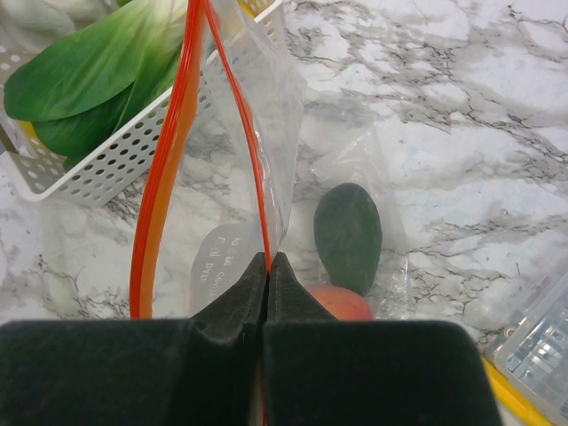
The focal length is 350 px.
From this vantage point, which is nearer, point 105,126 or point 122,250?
point 105,126

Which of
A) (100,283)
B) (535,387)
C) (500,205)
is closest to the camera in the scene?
(535,387)

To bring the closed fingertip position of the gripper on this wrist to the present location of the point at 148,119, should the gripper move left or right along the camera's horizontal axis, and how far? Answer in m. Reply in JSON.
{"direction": "left", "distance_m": 0.117}

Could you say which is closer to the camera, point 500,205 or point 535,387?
point 535,387

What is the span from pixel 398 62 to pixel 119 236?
0.348 metres

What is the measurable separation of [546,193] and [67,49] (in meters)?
0.441

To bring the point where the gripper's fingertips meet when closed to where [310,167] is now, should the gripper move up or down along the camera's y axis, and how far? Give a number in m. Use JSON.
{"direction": "up", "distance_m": 0.068}

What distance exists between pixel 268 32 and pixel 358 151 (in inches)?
5.62

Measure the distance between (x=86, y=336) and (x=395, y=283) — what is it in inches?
12.49

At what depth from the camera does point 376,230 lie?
1.088ft

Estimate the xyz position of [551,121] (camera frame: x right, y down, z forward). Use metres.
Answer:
(0.253, -0.089, 0.328)

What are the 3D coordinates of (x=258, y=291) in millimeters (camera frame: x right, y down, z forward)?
(-8, 22, 99)

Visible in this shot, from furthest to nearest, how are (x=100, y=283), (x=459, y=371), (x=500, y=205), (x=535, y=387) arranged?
(x=100, y=283) → (x=500, y=205) → (x=535, y=387) → (x=459, y=371)

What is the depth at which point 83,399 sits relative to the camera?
3.0 centimetres

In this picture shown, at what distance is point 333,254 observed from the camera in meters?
0.335

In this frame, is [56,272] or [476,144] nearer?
[476,144]

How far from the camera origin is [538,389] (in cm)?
27.1

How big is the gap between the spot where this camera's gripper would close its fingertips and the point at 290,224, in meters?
0.199

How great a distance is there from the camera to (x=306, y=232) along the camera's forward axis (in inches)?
13.51

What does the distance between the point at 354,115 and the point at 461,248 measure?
166 millimetres

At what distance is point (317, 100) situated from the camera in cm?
36.7

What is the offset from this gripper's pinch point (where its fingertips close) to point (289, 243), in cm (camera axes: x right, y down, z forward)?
(0.9, 0.9, 19.5)

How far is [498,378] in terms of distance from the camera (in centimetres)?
28.1

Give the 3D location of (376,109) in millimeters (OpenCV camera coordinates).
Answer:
(92, -108, 355)

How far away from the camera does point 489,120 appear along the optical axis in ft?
1.104

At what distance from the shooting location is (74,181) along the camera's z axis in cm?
30.9

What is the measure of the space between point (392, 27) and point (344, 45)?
5.4 cm
